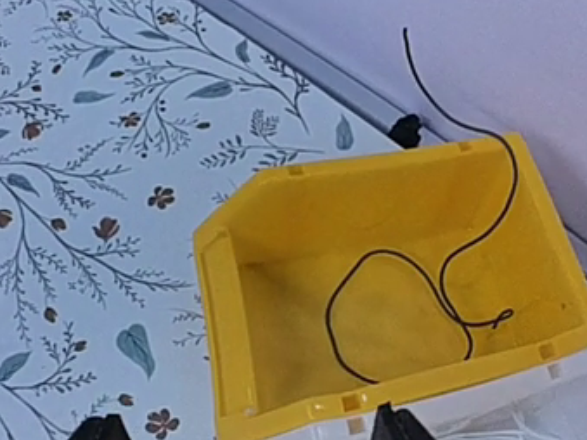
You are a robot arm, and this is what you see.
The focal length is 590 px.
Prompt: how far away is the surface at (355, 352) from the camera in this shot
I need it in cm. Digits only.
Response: 32

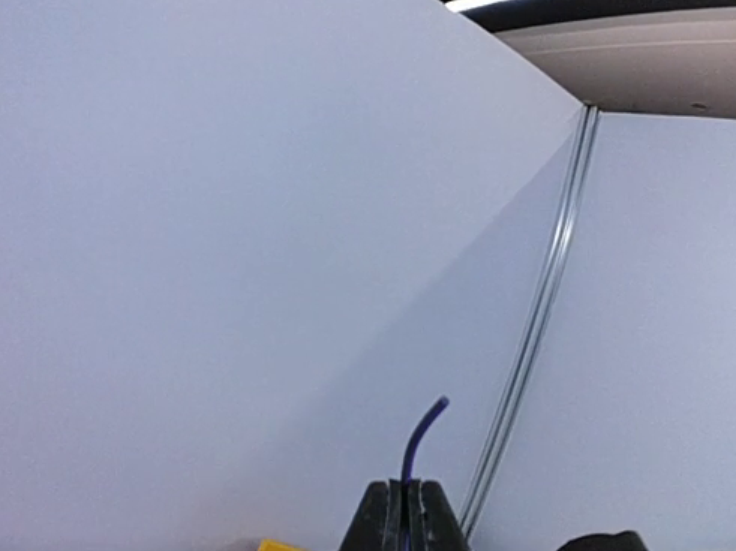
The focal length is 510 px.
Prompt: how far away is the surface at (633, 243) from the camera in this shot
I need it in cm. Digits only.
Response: 84

